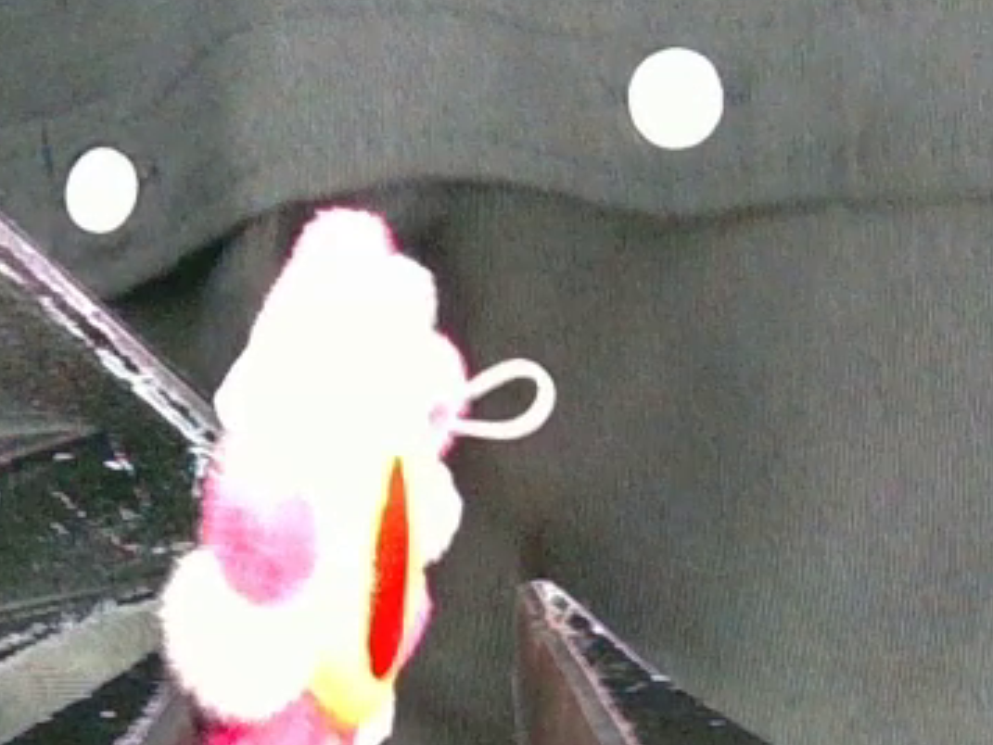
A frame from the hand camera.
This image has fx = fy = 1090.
**Question:** Report fingertip-to-garment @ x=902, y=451 range. [cm] Answer in JSON.
**Answer:** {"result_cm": 7.1}

